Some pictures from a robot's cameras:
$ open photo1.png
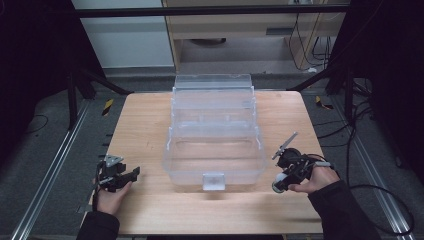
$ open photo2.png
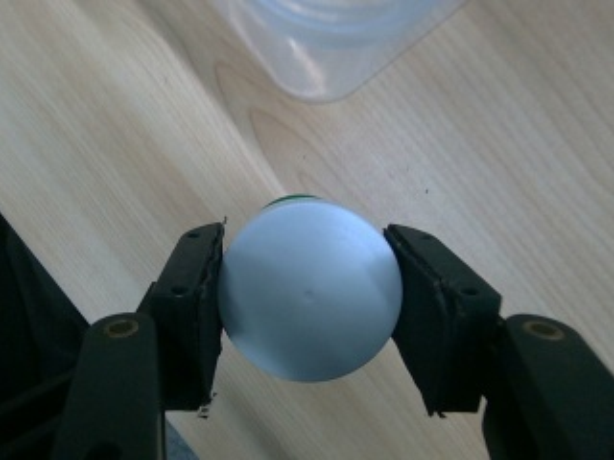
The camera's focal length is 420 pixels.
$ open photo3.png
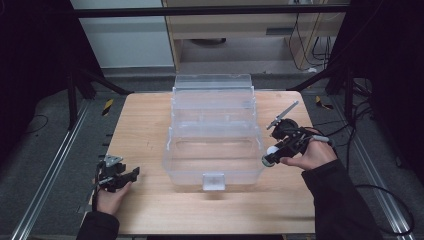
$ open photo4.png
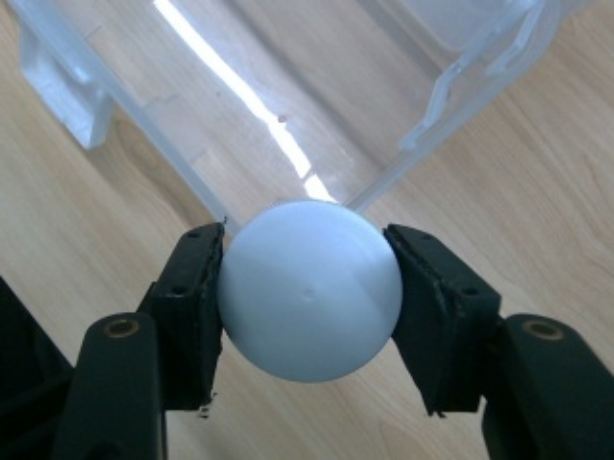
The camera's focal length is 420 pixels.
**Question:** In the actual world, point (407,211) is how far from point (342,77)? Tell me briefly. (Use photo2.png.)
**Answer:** Around 0.072 m, point to point.

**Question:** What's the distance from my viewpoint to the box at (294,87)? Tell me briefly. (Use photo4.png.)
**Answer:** About 0.292 m.

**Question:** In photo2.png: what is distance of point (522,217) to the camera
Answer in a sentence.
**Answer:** Point (522,217) sits about 0.210 m away.

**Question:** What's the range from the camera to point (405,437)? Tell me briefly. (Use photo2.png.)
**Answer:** Approximately 0.214 m.

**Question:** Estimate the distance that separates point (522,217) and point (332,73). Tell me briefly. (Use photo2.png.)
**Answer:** Approximately 0.114 m.

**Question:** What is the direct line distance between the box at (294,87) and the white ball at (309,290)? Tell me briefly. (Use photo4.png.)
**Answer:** Estimated: 0.239 m.

